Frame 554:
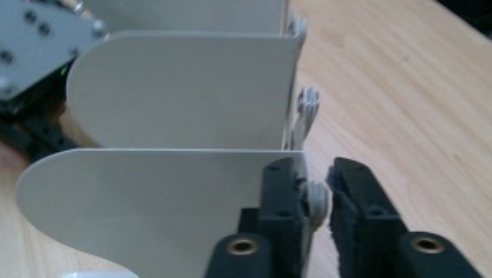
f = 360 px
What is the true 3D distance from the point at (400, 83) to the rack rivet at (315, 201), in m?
A string stretched from the point at (400, 83) to the rack rivet at (315, 201) would measure 0.314 m.
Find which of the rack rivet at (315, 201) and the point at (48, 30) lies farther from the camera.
Of the rack rivet at (315, 201) and the point at (48, 30), the more remote from the camera is the point at (48, 30).
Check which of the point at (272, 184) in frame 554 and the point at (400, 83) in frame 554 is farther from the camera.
Between the point at (272, 184) in frame 554 and the point at (400, 83) in frame 554, the more distant from the lens is the point at (400, 83) in frame 554.
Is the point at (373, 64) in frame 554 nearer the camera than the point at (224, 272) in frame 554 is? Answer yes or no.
No.
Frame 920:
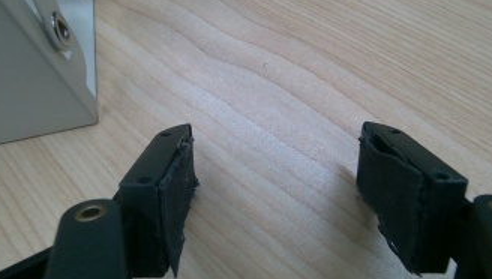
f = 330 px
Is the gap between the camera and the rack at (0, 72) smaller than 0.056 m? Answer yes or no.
No.
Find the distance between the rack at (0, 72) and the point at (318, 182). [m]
A straight line from the rack at (0, 72) to the point at (318, 182) would be 0.102 m long.
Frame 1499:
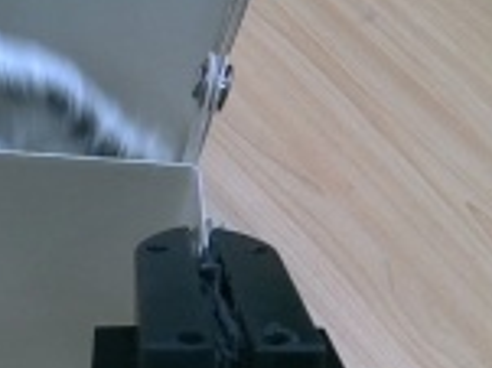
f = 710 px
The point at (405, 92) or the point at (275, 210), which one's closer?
Of the point at (275, 210) and the point at (405, 92), the lower depth value goes to the point at (275, 210).
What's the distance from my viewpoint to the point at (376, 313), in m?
From the lens, the point at (376, 313) is about 0.303 m away.
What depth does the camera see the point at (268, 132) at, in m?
The image puts the point at (268, 132) at a depth of 0.355 m.
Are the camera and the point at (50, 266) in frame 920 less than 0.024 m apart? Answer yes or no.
No.
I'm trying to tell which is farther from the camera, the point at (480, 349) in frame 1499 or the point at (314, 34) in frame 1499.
Measured from the camera, the farther of the point at (480, 349) in frame 1499 and the point at (314, 34) in frame 1499 is the point at (314, 34) in frame 1499.
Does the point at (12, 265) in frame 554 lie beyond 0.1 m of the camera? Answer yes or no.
Yes.
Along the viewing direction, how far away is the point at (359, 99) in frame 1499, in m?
From the look of it, the point at (359, 99) in frame 1499 is 0.386 m from the camera.
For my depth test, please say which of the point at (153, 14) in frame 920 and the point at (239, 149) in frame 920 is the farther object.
Of the point at (153, 14) in frame 920 and the point at (239, 149) in frame 920, the one farther from the camera is the point at (153, 14) in frame 920.
